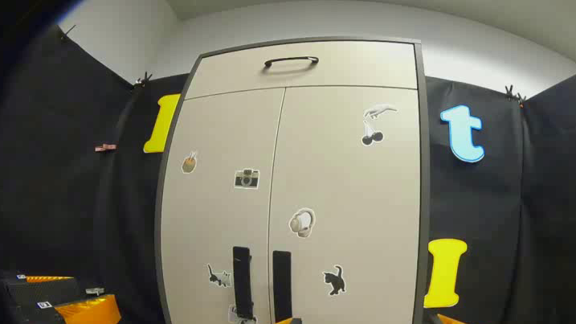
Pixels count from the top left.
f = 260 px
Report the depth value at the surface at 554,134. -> 60.8 cm or so.
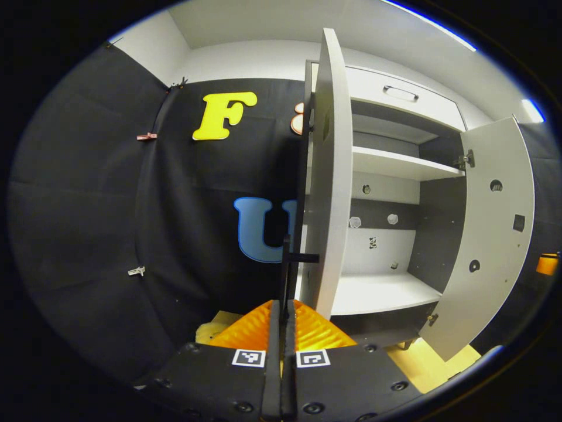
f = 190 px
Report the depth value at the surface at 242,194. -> 72.6 cm or so.
